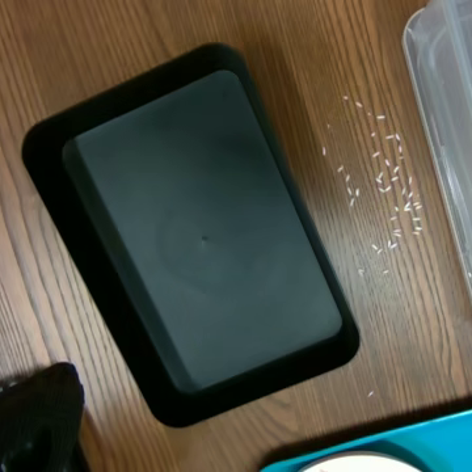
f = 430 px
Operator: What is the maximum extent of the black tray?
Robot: 28 cm
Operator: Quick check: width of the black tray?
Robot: 19 cm
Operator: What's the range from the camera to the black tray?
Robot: 36 cm
